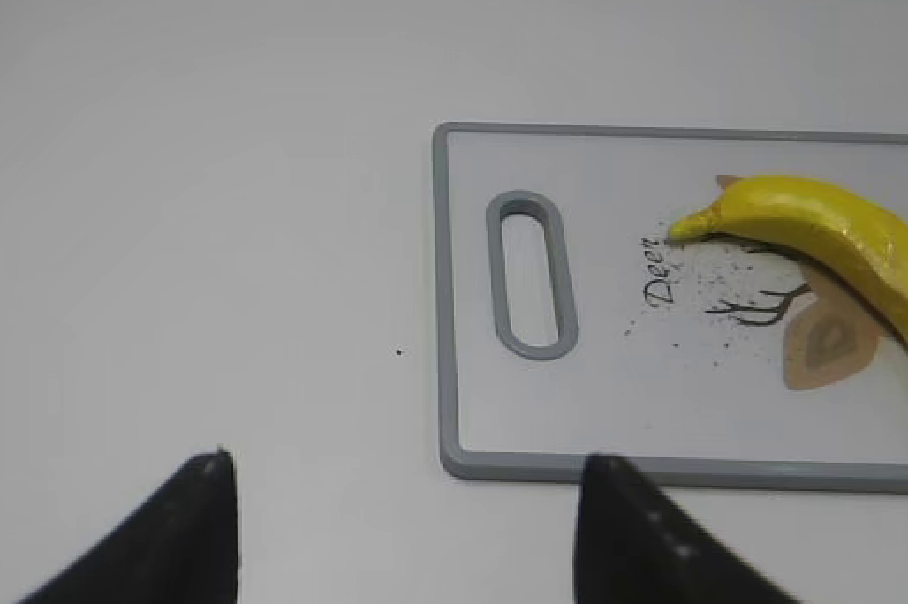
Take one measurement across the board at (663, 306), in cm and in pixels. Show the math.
Actual size ~ 21.3 cm
Endpoints: (438, 301), (870, 312)
Size in pixels = sqrt((870 - 438)**2 + (312 - 301)**2) = 432 px
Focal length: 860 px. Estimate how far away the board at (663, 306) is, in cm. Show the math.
Depth = focal length * actual size / size in pixels = 860 * 21.3 / 432 = 42.4 cm
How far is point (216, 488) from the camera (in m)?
0.10
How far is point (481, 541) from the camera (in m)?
0.35
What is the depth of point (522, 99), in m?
0.54
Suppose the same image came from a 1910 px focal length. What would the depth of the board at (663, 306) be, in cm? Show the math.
Depth = focal length * actual size / size in pixels = 1910 * 21.3 / 432 = 94.2 cm
